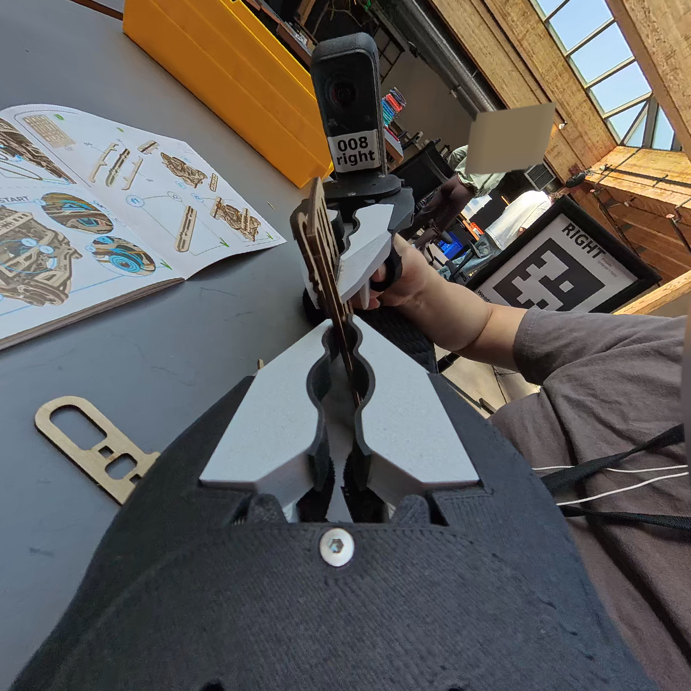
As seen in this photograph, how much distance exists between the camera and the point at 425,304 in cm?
37.6

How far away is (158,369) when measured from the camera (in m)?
0.15

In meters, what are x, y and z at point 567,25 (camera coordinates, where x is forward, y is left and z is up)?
(4.502, -3.451, 4.966)

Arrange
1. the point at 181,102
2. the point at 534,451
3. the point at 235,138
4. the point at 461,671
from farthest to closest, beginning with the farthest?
the point at 235,138, the point at 181,102, the point at 534,451, the point at 461,671

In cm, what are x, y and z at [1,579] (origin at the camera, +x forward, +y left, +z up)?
(8.4, 10.0, -6.8)

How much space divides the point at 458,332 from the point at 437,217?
1987 millimetres

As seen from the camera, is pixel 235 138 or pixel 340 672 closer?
pixel 340 672

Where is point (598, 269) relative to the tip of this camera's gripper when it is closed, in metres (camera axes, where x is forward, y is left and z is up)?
(0.450, -0.527, 0.144)

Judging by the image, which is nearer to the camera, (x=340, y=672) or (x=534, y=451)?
(x=340, y=672)

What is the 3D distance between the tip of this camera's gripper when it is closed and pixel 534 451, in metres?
0.28

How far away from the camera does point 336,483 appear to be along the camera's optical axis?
179mm

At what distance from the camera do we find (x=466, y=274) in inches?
120.66

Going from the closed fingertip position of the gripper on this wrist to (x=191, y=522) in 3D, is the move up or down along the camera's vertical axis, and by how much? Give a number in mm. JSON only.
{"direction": "down", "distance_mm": 49}

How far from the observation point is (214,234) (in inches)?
8.93

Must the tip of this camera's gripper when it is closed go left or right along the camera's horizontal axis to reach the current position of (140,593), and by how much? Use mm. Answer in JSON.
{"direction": "left", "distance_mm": 31}

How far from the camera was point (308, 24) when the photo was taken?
4.54 meters

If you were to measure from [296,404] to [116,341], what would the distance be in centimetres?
11.6

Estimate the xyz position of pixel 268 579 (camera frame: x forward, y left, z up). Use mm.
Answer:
(47, 12, -38)

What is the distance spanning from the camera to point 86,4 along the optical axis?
33.4cm

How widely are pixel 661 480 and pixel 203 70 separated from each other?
25.29 inches

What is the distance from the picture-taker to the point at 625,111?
4.82 metres

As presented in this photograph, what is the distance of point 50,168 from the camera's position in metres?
0.17

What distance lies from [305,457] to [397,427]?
0.03m

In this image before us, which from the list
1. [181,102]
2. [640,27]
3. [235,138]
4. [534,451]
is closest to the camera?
[534,451]

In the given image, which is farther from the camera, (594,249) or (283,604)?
(594,249)

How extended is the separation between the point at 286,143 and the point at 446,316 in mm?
326

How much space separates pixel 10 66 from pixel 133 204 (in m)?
0.14
